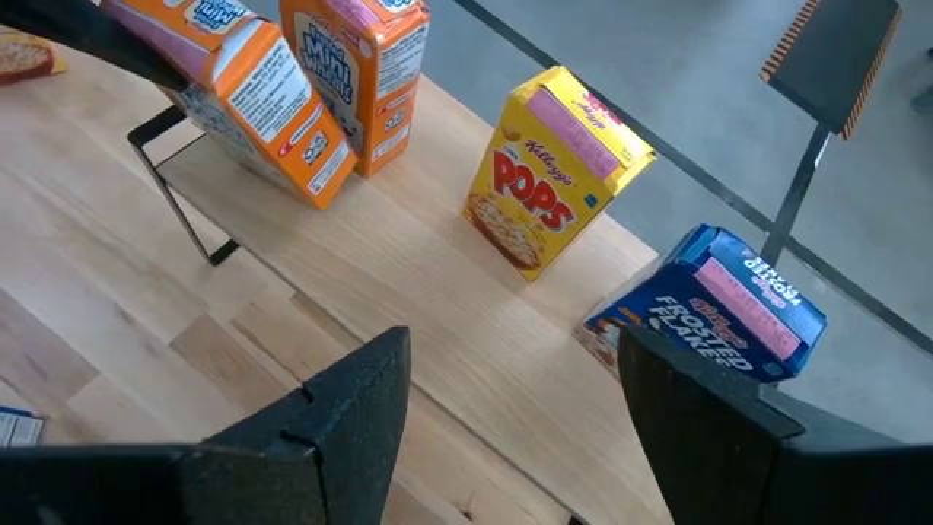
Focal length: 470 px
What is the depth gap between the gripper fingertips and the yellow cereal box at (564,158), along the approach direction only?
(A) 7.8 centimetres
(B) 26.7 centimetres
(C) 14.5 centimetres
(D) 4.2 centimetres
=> (C)
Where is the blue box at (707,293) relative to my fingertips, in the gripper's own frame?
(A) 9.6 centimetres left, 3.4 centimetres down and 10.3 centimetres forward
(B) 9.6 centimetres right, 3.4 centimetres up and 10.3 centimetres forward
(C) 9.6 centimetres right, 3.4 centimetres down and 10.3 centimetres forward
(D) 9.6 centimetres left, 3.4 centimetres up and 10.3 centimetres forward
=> (C)
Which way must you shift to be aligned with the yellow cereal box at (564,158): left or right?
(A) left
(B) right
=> (B)
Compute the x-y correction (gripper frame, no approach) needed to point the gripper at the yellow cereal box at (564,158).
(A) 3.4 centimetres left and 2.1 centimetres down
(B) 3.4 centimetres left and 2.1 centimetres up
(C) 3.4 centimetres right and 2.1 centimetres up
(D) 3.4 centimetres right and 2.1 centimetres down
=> (C)
